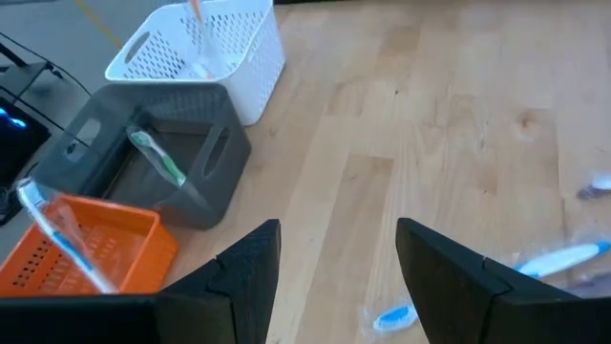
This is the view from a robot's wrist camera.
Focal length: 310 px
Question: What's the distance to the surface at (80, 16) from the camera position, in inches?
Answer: About 115.0 in.

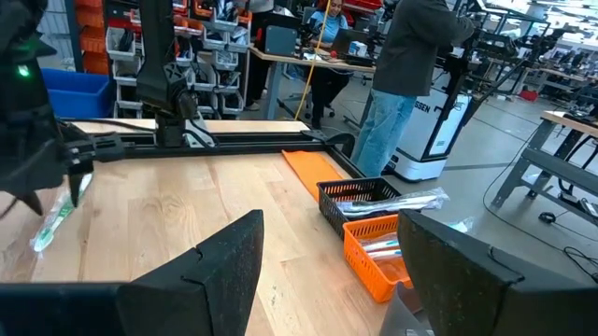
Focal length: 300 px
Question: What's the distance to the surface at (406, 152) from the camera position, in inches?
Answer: About 100.5 in.

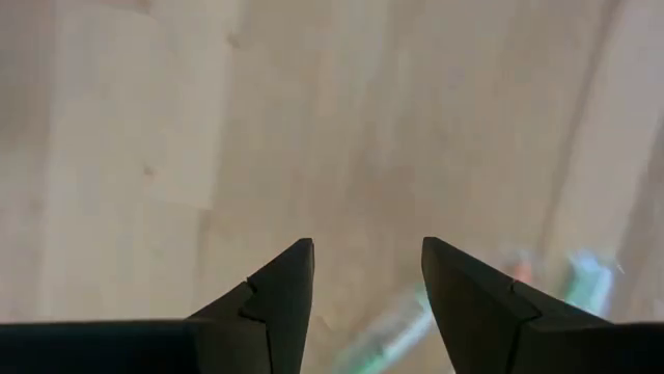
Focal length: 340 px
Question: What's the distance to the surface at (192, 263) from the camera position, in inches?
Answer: About 7.6 in.

